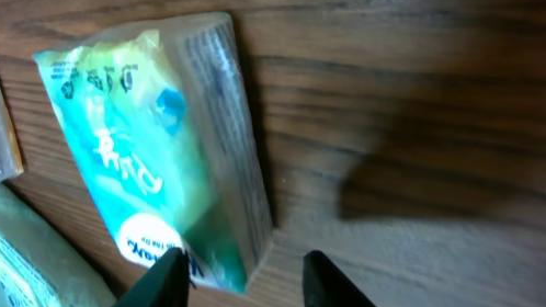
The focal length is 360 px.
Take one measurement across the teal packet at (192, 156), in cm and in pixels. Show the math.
Actual size ≈ 5.1 cm
Edge pixels: (83, 178), (253, 144)
Apparent size = √((253 - 83)² + (178 - 144)²) = 173 px
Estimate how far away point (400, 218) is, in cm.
9.4
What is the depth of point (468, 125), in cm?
7.7
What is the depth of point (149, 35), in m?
0.08
